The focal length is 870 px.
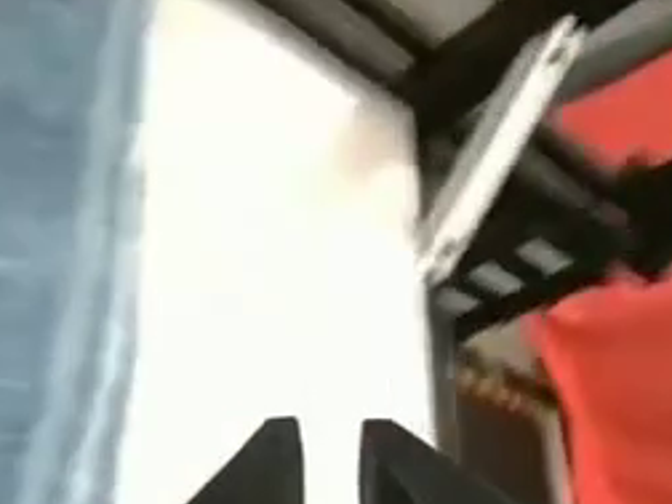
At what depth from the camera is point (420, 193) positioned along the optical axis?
0.519 metres

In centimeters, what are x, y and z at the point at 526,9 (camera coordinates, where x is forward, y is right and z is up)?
(50.8, 10.5, 13.5)

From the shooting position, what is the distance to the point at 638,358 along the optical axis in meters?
2.223

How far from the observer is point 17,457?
0.257m

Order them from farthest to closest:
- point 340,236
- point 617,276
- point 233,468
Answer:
point 617,276, point 340,236, point 233,468

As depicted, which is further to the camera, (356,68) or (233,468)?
(356,68)

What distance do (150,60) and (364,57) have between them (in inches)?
6.45

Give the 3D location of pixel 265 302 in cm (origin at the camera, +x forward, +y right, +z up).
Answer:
(37.9, -3.2, -2.3)

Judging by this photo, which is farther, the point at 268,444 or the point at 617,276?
the point at 617,276

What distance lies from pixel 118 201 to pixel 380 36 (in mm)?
244

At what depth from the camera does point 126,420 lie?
0.297m

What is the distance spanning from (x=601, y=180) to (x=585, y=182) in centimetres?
2.9

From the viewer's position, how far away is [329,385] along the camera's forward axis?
1.270ft

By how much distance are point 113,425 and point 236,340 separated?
0.078 m

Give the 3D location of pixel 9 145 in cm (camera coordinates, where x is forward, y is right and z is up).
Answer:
(30.7, -11.9, 3.9)

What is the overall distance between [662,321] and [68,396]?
2.111 meters

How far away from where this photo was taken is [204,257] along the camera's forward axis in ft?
1.191

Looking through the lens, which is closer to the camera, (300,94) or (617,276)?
(300,94)

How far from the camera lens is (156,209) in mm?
352

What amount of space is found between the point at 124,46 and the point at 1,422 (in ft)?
0.617

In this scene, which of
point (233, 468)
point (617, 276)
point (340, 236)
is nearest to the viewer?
point (233, 468)

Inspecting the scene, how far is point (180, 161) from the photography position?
1.232 feet

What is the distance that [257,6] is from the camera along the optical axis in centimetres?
47.4
